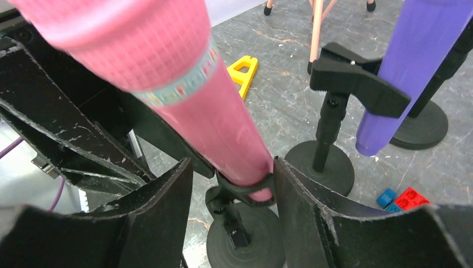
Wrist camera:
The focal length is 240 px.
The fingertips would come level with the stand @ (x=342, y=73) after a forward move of 8 centimeters.
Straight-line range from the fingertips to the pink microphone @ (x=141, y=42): 10 centimeters.
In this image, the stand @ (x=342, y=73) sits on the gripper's right.
